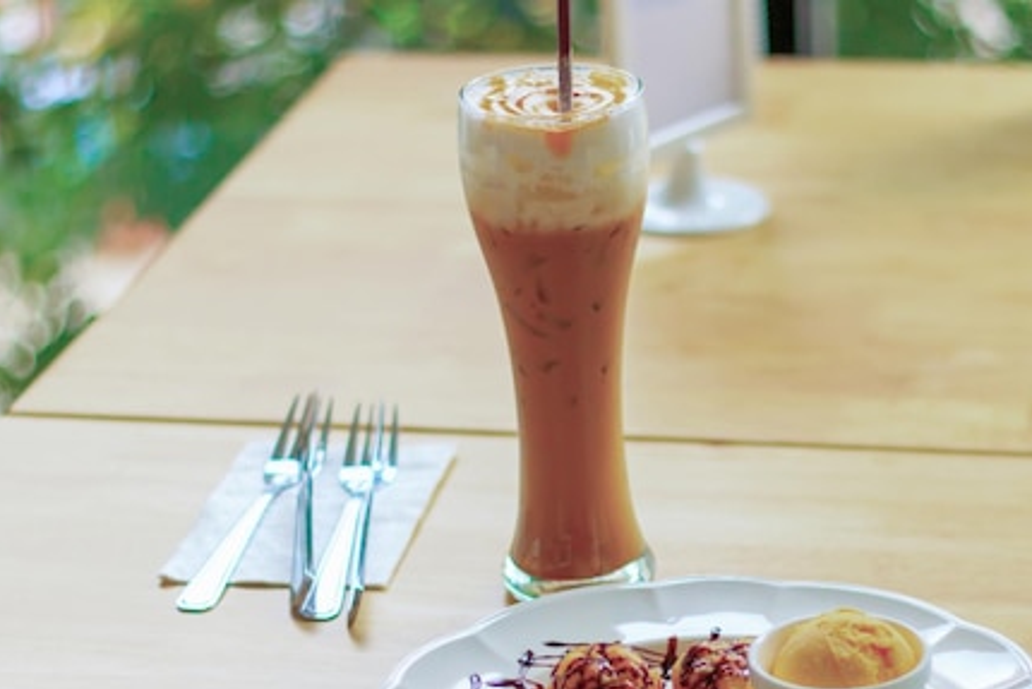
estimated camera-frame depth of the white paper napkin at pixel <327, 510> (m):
1.38
